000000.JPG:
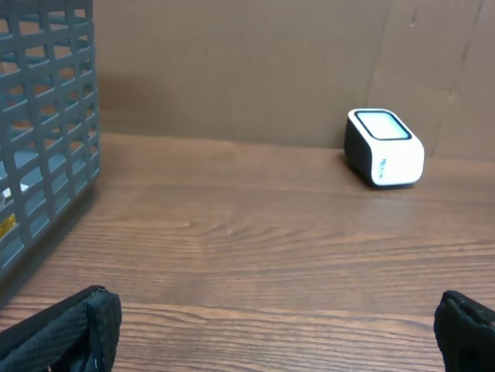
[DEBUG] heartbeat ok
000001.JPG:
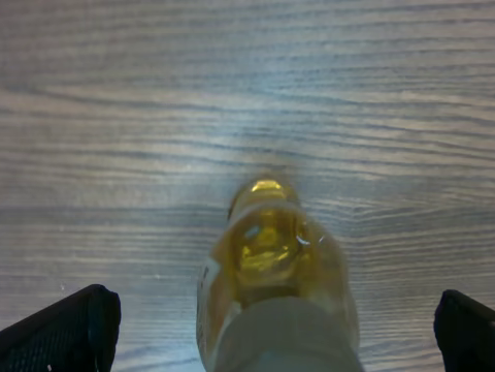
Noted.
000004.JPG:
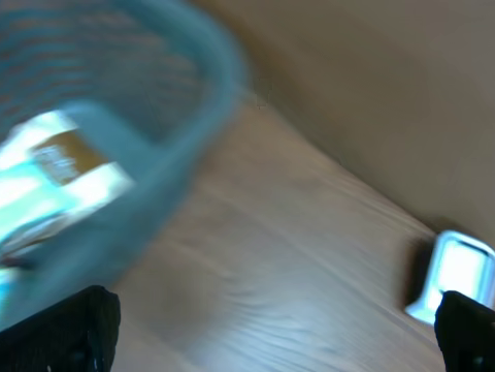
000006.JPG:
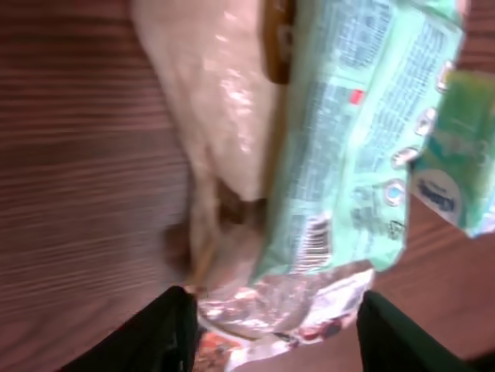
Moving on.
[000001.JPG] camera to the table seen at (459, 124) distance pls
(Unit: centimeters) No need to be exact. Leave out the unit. 20
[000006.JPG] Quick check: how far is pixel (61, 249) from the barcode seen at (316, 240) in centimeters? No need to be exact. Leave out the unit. 12
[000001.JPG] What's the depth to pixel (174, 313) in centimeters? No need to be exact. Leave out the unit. 22
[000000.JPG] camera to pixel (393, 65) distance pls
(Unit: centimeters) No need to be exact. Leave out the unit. 54
